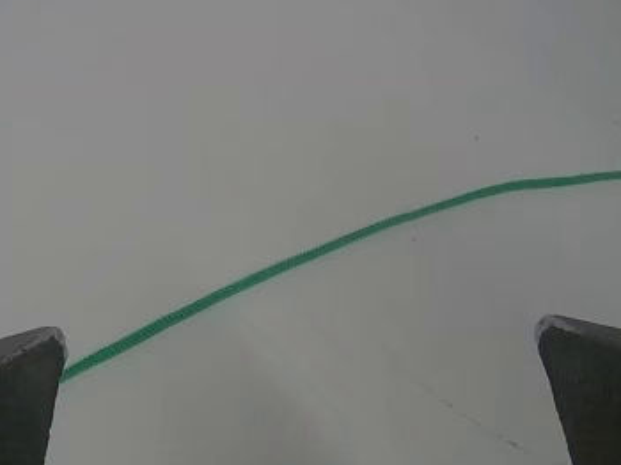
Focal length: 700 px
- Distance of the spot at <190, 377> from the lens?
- 0.170 meters
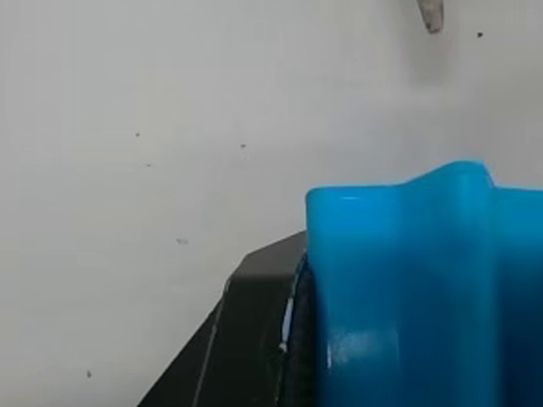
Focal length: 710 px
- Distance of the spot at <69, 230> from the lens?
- 0.107 meters
